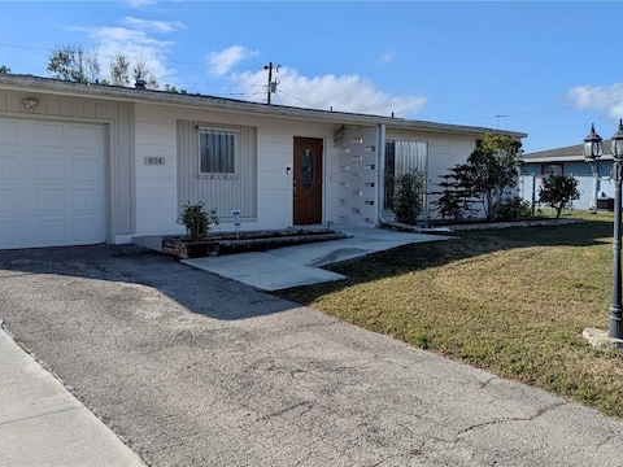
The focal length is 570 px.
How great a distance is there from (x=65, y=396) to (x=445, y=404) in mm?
2573

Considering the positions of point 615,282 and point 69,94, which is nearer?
point 615,282

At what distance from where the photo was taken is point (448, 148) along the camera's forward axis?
15836mm

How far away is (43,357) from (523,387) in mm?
3743

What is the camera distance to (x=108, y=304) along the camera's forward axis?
20.8 feet

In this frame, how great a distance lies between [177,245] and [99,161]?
2285 millimetres

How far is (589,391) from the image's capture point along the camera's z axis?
4118mm

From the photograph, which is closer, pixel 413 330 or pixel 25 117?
pixel 413 330

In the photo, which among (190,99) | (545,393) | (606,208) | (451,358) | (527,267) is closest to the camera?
(545,393)

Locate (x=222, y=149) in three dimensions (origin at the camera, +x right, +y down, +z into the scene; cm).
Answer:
(-183, -172, 1172)

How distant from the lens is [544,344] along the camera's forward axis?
509 cm

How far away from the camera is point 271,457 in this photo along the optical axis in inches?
121

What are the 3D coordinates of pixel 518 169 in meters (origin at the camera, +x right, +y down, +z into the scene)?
(5.21, -1.62, 14.47)

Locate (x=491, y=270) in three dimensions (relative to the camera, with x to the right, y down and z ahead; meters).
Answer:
(2.60, 0.53, 8.29)

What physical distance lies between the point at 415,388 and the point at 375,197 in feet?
30.8

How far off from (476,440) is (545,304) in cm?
361

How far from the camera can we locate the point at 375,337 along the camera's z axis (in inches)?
215

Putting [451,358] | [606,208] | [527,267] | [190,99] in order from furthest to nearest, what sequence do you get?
[606,208]
[190,99]
[527,267]
[451,358]

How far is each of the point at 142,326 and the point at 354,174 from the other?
29.2 ft

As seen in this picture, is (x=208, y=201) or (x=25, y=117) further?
(x=208, y=201)

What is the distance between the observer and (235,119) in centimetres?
1177

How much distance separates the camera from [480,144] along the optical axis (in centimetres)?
1401

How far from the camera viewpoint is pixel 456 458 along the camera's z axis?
313 cm
